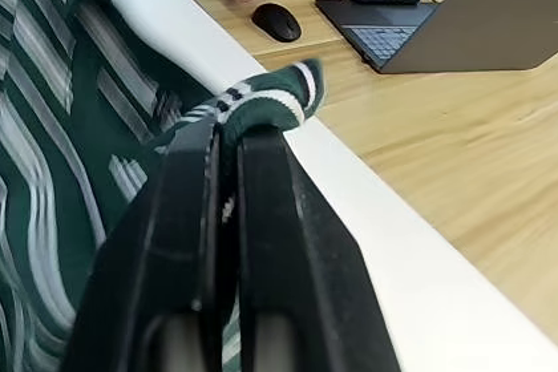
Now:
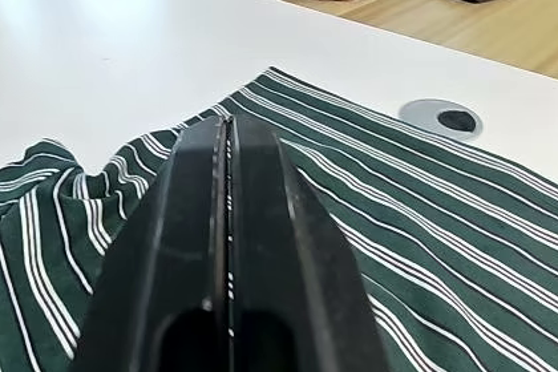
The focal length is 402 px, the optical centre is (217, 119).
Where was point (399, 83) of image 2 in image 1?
hidden
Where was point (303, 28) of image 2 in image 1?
[220, 62]
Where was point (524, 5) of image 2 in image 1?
[414, 87]
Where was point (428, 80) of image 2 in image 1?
hidden
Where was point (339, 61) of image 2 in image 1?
hidden
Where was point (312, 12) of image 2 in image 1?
[238, 47]
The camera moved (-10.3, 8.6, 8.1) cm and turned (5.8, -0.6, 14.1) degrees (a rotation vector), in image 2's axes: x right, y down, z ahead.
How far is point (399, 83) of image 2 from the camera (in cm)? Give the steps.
Same point in image 1: hidden, so can't triangulate
Depth by eye ≈ 35.4 cm
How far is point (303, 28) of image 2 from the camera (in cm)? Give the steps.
Same point in image 1: (220, 62)
Lens distortion: small
Corrected for the turn = (220, 62) rotated by (-5.8, 0.6, -14.1) degrees = (215, 103)
Parallax in x = 215 - 303 = -88 px
Pixels from centre = 215 - 217 = -2 px
Depth = (focal length * move right - pixels from centre * move ahead) / parallax = (402 * (-10.3) - (-2) * 8.1) / (-88) = (-4140.6 - (-16.2)) / (-88) = -4124.4 / (-88) = 46.9 cm
